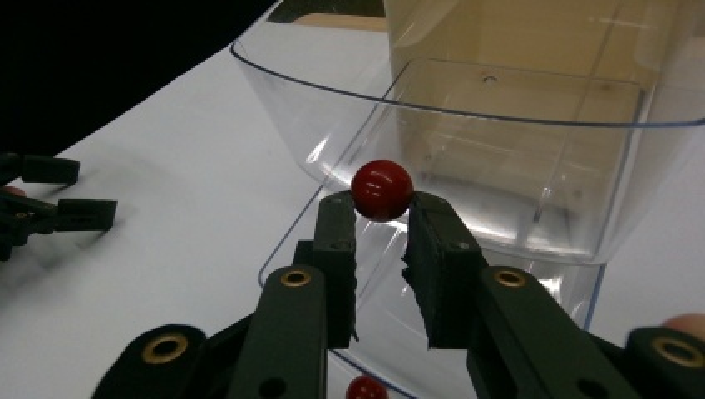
From point <142, 275> to the small red ball seen at <381, 190> it is 23 centimetres.
From point <83, 316> to point <246, 140> it is 19 centimetres.
From point <260, 165> to point <103, 137> it is 23 centimetres.
From point <619, 278> to point <73, 203> it is 36 centimetres.
Seen from the camera, point <260, 165> lies at a depth of 32 centimetres.
Of the small red ball seen at <381, 190> and point <83, 316>, the more remote from the camera is point <83, 316>.
